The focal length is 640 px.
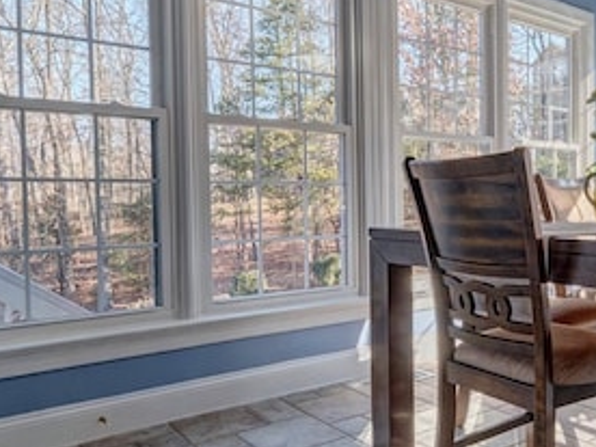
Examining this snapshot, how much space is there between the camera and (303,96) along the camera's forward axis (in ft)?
10.8

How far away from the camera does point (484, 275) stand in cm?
159

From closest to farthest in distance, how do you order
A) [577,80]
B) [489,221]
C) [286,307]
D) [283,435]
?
[489,221]
[283,435]
[286,307]
[577,80]

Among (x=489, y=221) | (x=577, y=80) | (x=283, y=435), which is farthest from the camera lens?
(x=577, y=80)

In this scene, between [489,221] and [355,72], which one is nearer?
[489,221]

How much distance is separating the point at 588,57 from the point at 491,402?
9.41 ft

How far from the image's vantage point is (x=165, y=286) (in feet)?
9.77

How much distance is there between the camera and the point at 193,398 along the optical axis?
296 centimetres

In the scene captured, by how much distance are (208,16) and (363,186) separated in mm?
1112

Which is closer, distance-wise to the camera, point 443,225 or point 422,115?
point 443,225

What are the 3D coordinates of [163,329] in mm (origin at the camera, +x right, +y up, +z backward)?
(-530, -443, -2891)

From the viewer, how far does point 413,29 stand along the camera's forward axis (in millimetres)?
3681

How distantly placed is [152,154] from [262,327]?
0.91m

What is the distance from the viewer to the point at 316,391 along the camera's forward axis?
3.19m

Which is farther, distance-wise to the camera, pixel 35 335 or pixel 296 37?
pixel 296 37

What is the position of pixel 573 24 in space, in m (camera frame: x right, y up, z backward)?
(1.98, 1.44, -4.30)

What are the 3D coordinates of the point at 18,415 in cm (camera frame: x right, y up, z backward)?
(-99, -71, -267)

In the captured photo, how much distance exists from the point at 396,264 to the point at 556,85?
2.88 meters

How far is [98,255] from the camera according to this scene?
9.42ft

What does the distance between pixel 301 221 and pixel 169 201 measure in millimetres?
663

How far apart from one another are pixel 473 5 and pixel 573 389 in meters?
2.99

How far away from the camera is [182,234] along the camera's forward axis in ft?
9.74

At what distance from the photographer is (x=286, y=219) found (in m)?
3.27
